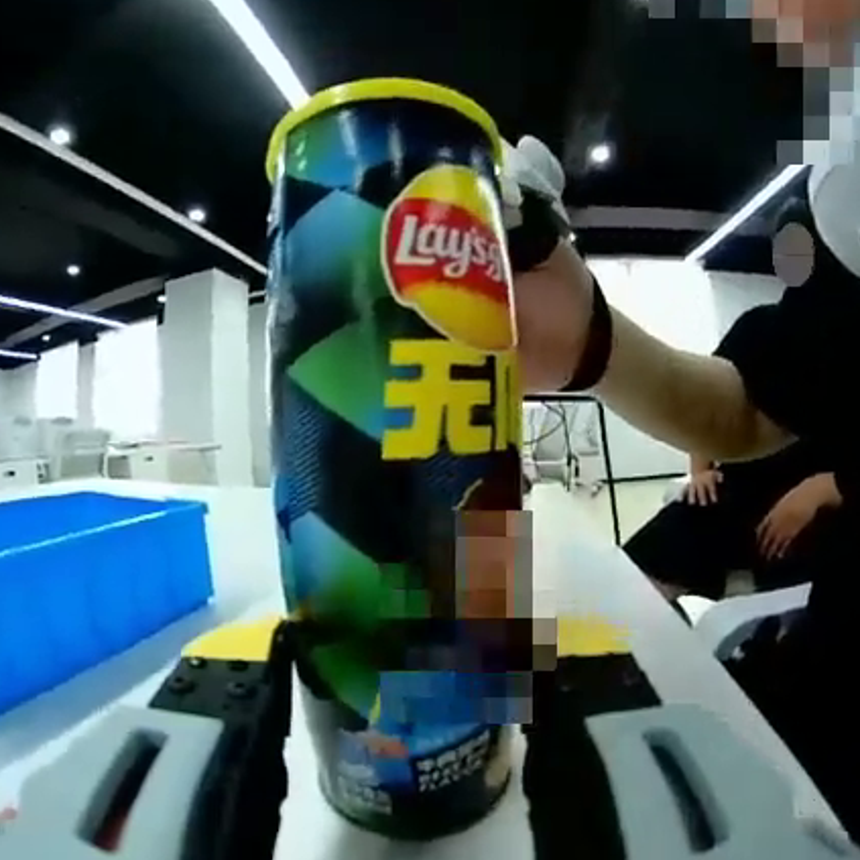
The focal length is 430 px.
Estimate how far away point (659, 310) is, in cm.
453.8
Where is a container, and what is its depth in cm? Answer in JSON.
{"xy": [395, 383], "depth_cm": 8.0}
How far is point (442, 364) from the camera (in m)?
0.081
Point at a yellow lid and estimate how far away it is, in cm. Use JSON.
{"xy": [385, 88], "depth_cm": 8.0}
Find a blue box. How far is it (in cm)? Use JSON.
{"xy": [110, 560], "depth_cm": 18.3}
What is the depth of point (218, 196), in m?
3.182
